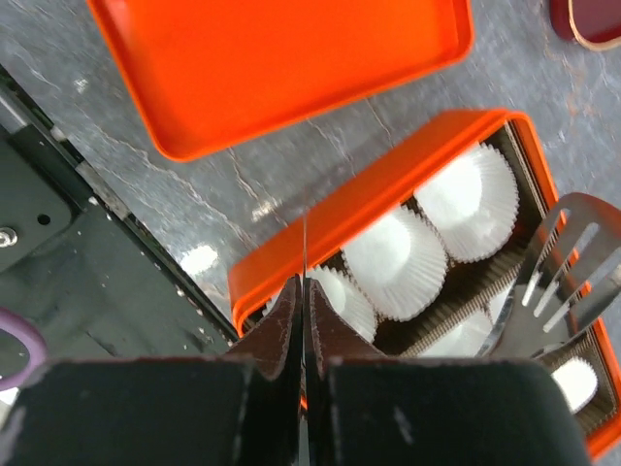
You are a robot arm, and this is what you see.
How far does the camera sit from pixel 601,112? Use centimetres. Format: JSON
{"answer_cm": 29.0}

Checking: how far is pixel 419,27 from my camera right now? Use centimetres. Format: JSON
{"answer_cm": 23.4}

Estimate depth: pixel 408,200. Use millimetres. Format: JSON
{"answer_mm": 233}

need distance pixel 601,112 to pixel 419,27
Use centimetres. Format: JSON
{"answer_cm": 17.0}

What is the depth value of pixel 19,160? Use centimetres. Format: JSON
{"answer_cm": 19.4}

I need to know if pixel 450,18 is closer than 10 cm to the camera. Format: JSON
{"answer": false}

